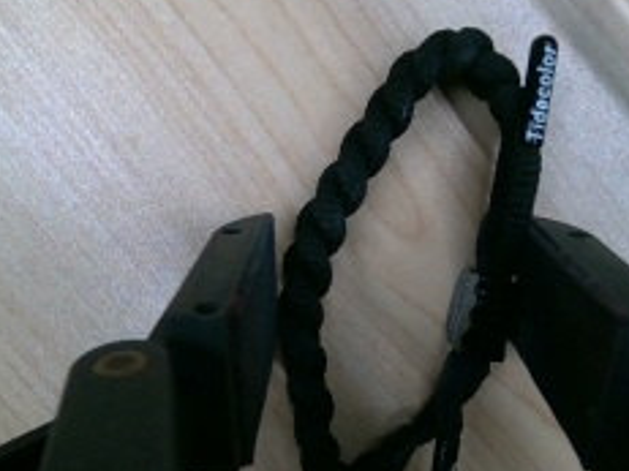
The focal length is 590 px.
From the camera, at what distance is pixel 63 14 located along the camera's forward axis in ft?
0.35

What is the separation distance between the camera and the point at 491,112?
0.10 m

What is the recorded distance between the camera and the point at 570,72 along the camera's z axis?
10.5 centimetres

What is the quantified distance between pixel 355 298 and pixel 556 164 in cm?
4.5

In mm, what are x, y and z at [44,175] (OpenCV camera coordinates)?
(-49, -11, 110)

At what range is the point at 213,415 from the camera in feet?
0.23

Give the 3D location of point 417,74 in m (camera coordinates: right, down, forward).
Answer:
(0.015, -0.023, 0.085)

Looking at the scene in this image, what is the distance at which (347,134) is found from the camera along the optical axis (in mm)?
103

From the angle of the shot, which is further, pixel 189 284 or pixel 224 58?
pixel 224 58

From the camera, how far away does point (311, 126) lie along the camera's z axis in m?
0.11

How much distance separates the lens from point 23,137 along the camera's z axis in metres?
0.11

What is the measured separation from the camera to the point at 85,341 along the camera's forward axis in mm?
112

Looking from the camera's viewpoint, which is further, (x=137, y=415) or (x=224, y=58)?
(x=224, y=58)

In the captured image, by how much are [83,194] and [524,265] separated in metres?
0.08

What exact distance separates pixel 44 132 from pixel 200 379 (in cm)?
6.4

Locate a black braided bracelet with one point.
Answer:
(317, 243)

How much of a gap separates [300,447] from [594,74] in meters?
0.09

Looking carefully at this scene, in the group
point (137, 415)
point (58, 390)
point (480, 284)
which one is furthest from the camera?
point (58, 390)
